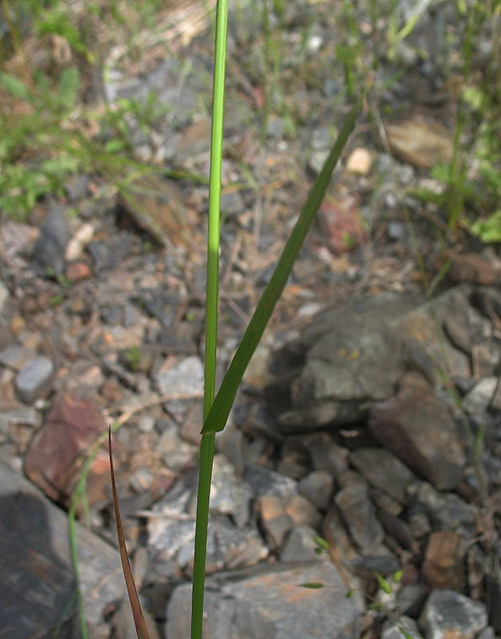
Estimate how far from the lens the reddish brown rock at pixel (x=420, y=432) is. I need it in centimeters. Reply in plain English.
In camera coordinates, the reddish brown rock at pixel (x=420, y=432) has a depth of 51.6 centimeters.
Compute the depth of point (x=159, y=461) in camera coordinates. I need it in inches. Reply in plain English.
The range from the camera to point (x=159, y=461) is 22.6 inches.
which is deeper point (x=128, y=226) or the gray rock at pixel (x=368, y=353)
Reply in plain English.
Of the pair point (x=128, y=226) and the gray rock at pixel (x=368, y=353), the one farther out is point (x=128, y=226).
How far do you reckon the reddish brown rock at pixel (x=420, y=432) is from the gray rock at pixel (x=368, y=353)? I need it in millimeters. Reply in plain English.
The distance of the reddish brown rock at pixel (x=420, y=432) from the gray rock at pixel (x=368, y=353) is about 73 millimeters.
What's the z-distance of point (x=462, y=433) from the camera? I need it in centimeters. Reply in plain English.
Point (x=462, y=433) has a depth from the camera of 52.5 centimeters.
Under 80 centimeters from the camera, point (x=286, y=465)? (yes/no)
yes
